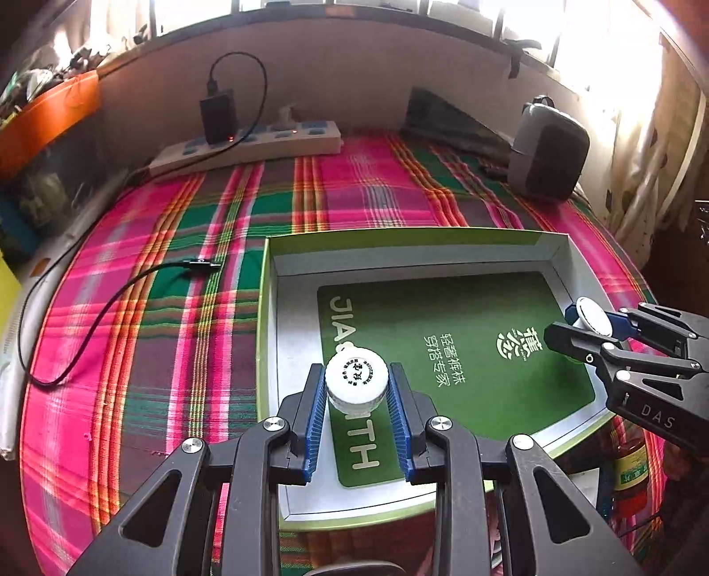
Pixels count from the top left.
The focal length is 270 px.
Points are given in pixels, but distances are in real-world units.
distance point (260,228) to point (515,344):
206 mm
farther target (point (260,228), point (395,291)):
Point (260,228)
larger camera distance point (373,330) or point (395,211):
Point (395,211)
lens-to-point (515,344) distance:
155 mm
camera-to-point (173,310) distance:
154 mm
